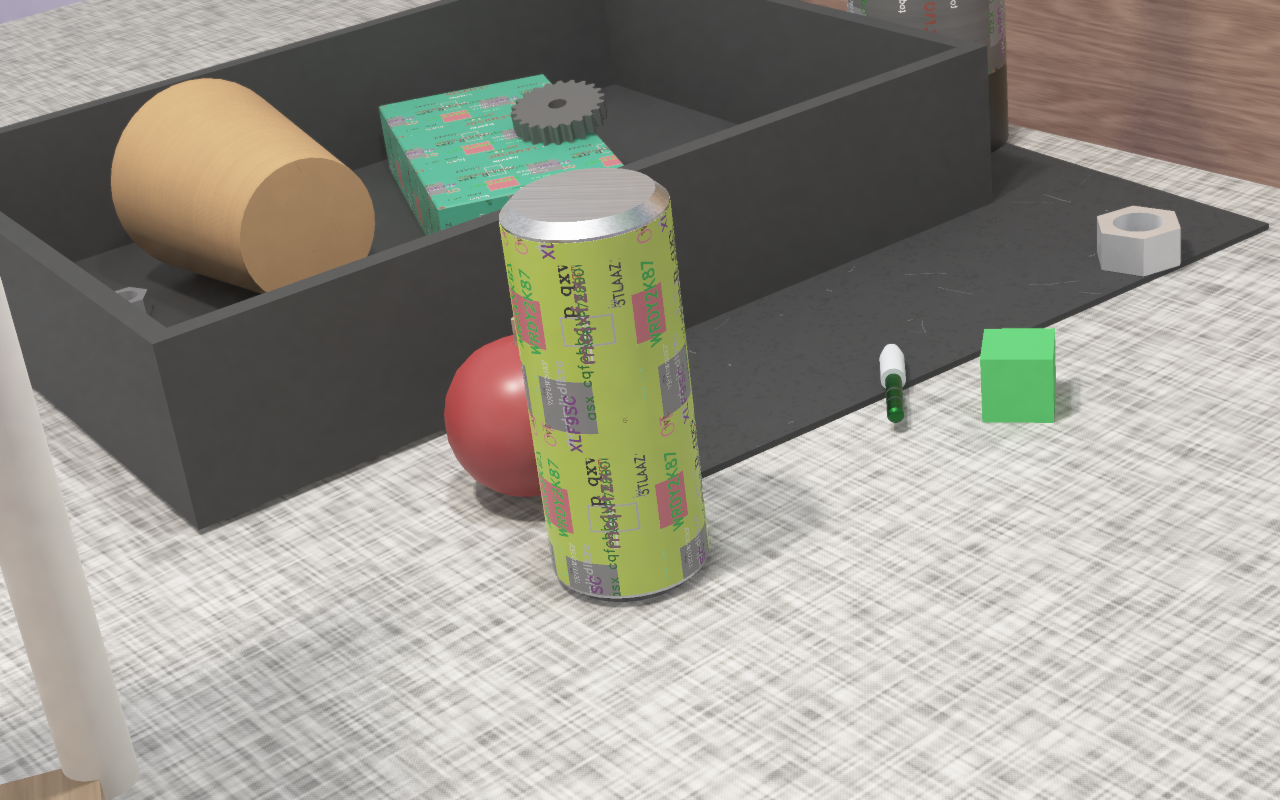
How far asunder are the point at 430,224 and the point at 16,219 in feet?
0.67

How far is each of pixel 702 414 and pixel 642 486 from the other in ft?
0.44

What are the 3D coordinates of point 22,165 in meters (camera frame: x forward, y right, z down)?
(0.931, -0.293, -0.111)

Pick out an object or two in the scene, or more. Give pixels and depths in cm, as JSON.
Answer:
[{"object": "plug", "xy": [893, 381], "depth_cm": 73.7}, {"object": "cup", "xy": [236, 189], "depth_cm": 82.2}]

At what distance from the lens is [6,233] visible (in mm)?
795

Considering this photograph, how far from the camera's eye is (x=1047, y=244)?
85.5cm

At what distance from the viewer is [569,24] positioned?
1087 mm

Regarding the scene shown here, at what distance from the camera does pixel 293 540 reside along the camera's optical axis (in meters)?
0.70

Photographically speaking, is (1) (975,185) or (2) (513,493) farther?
(1) (975,185)

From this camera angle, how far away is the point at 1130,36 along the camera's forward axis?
1246 millimetres

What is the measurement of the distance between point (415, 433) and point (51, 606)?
0.741 feet

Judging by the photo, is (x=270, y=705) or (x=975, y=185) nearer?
(x=270, y=705)

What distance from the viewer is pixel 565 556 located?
640 mm

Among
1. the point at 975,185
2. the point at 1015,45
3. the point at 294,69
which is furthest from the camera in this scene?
the point at 1015,45

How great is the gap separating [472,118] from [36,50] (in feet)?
1.67

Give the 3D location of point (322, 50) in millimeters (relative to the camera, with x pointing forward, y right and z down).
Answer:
(1004, -162, -179)

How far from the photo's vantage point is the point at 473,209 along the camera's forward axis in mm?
874

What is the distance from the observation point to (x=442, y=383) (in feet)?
2.48
